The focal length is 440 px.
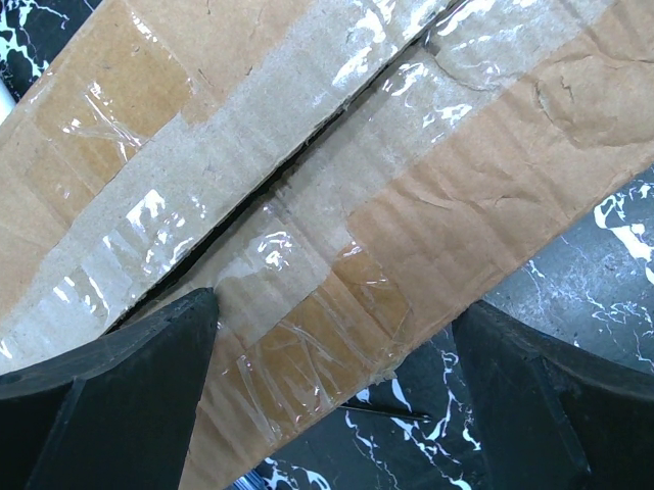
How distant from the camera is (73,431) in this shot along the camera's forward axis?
2.79 inches

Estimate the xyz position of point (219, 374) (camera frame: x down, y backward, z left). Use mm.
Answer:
(40, -138, 33)

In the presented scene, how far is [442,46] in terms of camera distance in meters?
0.11

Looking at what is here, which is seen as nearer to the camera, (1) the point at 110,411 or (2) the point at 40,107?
(1) the point at 110,411

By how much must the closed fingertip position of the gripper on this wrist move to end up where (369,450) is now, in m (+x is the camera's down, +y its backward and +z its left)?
(0.143, -0.194, -0.031)

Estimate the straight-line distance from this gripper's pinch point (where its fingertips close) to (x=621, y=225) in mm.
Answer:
242

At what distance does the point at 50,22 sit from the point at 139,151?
360mm

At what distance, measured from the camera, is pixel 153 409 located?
101 mm

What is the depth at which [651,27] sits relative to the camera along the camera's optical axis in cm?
10.3

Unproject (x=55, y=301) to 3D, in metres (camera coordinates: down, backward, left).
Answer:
(0.018, -0.139, 0.085)

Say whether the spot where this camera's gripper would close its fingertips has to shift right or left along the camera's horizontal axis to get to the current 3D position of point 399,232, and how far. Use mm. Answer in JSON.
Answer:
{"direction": "right", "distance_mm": 19}

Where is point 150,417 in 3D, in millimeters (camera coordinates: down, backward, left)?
(39, -99, 39)

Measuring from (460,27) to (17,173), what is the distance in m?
0.13

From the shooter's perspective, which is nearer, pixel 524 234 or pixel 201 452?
pixel 524 234

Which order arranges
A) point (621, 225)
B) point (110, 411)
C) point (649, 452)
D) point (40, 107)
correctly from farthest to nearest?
point (621, 225), point (40, 107), point (110, 411), point (649, 452)

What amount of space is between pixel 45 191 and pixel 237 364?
0.08m

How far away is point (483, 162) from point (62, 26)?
41.7 centimetres

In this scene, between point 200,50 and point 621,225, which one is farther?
point 621,225

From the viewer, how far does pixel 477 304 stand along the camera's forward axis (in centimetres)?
12.4

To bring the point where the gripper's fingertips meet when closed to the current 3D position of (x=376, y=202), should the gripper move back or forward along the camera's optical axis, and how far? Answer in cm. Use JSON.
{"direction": "back", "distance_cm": 2.0}

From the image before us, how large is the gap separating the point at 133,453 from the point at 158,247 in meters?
0.06

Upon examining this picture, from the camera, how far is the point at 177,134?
129mm

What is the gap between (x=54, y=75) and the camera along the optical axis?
0.13 metres

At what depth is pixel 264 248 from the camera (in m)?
0.14

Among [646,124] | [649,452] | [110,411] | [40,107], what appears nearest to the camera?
[649,452]

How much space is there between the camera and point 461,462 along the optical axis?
0.33 m

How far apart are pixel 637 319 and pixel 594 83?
250 millimetres
